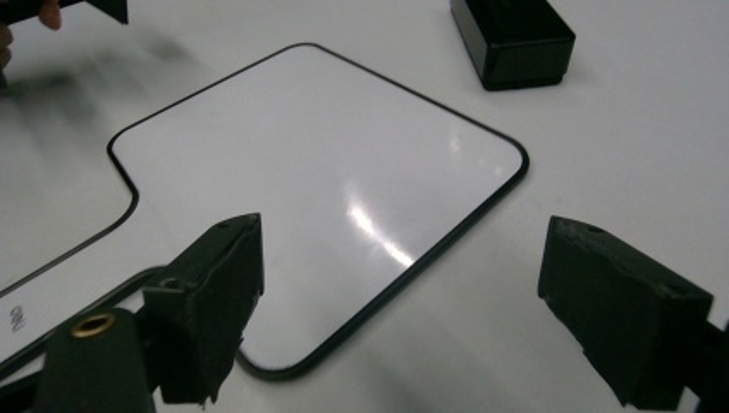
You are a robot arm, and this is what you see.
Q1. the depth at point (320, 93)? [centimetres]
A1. Approx. 24.2cm.

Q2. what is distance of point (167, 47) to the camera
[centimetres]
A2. Approx. 32.7cm.

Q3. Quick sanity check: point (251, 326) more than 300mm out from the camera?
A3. No.

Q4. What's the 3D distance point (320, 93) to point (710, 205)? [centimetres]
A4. Approx. 20.7cm.

